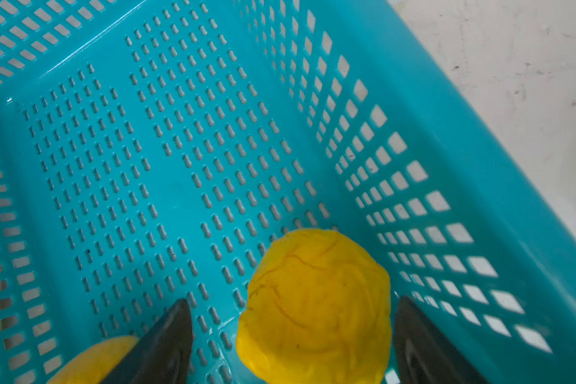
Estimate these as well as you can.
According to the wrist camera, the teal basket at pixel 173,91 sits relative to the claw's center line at 3.3 cm up.
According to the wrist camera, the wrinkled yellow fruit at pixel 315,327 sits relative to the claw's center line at 1.4 cm down.
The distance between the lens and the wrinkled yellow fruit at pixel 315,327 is 10.5 cm.
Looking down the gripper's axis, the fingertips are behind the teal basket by 14.2 cm.
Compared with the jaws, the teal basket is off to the left.
